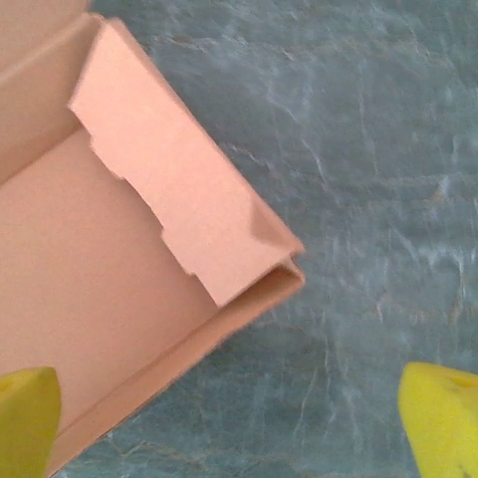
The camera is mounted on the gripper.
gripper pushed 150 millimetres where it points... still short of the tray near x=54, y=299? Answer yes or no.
No.

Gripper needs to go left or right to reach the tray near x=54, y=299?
Left.

